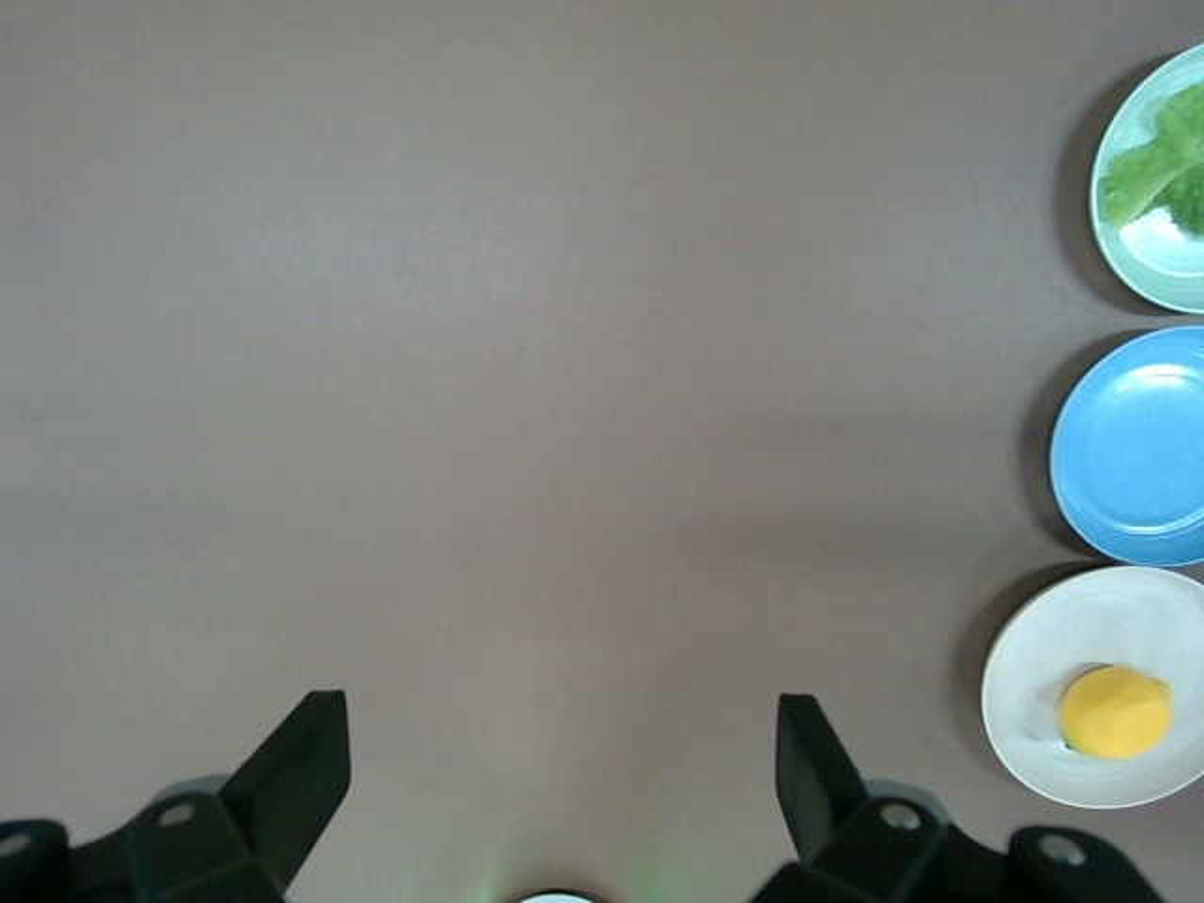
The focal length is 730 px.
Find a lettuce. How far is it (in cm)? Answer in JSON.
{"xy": [1156, 174], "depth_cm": 54.7}
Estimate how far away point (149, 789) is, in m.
0.70
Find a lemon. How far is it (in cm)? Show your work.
Location: (1114, 713)
Edges: (1115, 666), (1115, 757)
Size in the image = 757 - 666 = 91 px
True size: about 7.3 cm
Depth = focal length * true size / size in the image = 730 * 7.3 / 91 = 58.6 cm
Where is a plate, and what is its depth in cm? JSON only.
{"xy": [1131, 616], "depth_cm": 62.2}
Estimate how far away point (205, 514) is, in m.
0.65
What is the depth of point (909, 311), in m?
0.59
